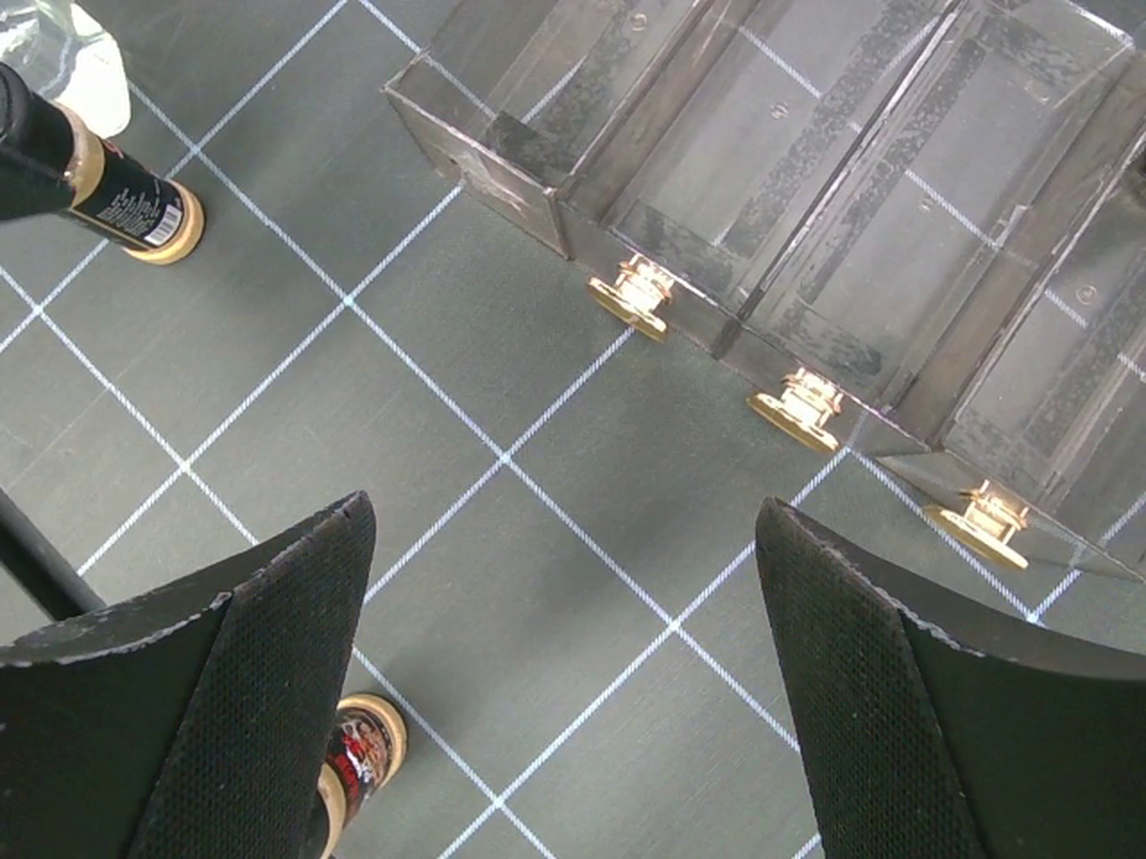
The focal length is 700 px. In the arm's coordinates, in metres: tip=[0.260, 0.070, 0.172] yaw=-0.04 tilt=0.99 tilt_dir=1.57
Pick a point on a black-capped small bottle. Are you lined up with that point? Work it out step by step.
Black-capped small bottle: at (58, 169)
Where the gripper would land if it went straight down: (588, 511)
Offset right in the picture ≈ -0.189 m
Offset up in the picture ≈ 0.120 m
Picture right, in the arm's axes = (cos(yaw), sin(yaw)) = (cos(-0.04), sin(-0.04)) = (0.999, -0.040)
Picture up, in the arm's axes = (-sin(yaw), cos(yaw)) = (0.040, 0.999)
Move = offset right * picture right + offset up * picture up = -0.189 * (0.999, -0.040) + 0.120 * (0.040, 0.999) = (-0.184, 0.127) m
Target = tip + move = (0.260, 0.070) + (-0.184, 0.127) = (0.076, 0.197) m
Length of the move = sqrt((-0.184)^2 + 0.127^2) = 0.224 m
Lined up (within 0.02 m)? 0.224 >= 0.02, so no
